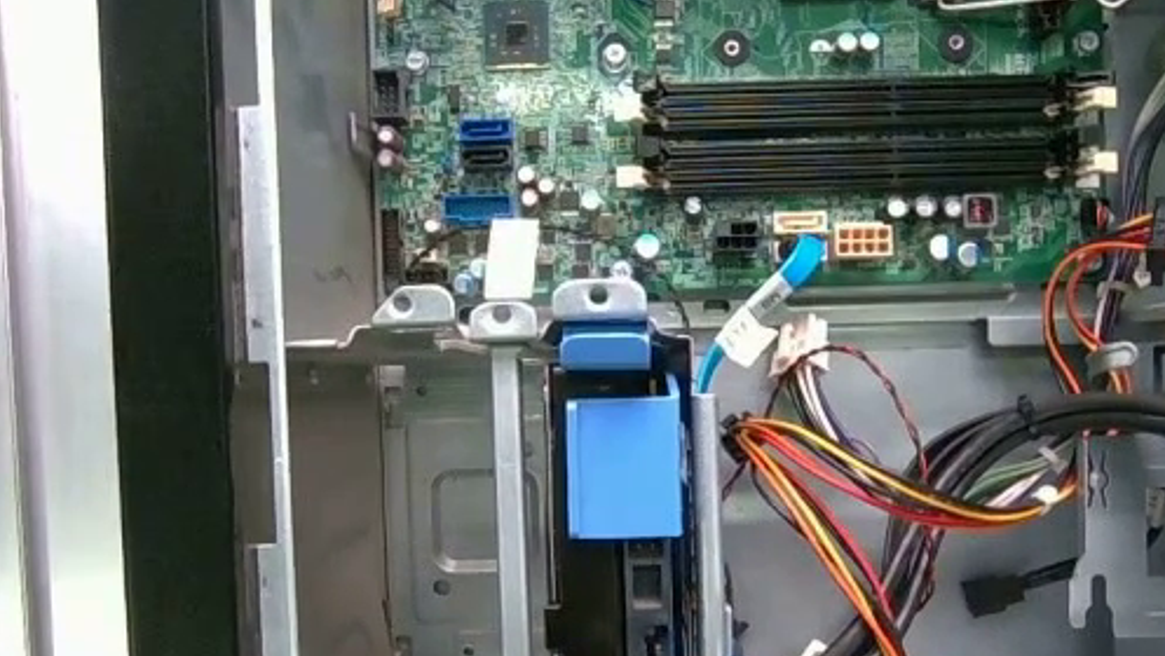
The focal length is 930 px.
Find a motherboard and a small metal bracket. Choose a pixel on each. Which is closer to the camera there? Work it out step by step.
Motherboard: at (671, 48), depth: about 30.9 cm
Small metal bracket: at (418, 305), depth: about 17.0 cm
Compare the depths: 17.0 < 30.9
Answer: small metal bracket
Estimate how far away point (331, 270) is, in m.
0.27
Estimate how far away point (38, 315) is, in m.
0.15
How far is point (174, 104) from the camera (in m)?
0.15
